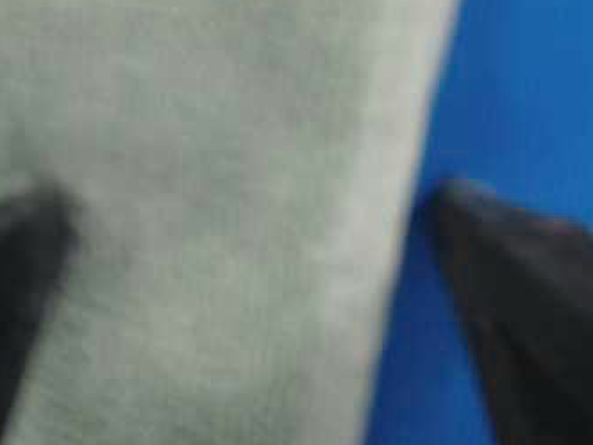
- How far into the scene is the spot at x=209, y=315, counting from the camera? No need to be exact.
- 6 inches
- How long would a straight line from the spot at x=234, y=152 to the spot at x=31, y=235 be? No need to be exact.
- 1 inch
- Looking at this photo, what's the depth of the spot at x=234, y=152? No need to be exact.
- 6 inches
